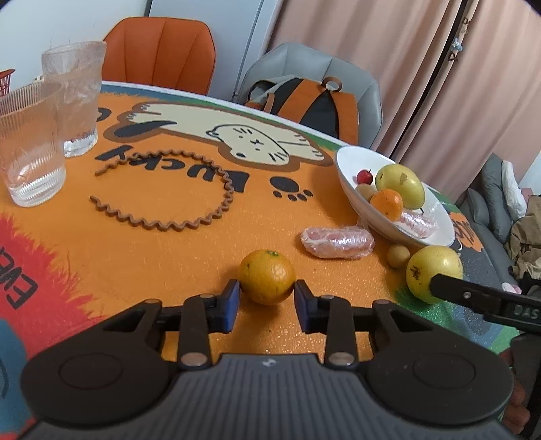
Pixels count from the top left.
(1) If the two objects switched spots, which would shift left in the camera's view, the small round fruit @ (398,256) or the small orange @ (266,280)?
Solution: the small round fruit
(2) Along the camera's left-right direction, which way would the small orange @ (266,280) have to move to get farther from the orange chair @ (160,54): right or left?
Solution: right
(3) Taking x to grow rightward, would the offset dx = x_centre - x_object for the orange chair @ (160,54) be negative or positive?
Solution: positive
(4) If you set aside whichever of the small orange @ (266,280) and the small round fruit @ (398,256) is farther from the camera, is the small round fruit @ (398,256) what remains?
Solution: no
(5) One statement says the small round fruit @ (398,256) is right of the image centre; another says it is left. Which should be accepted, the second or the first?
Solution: the first
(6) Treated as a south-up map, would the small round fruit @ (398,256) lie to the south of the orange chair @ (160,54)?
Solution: no
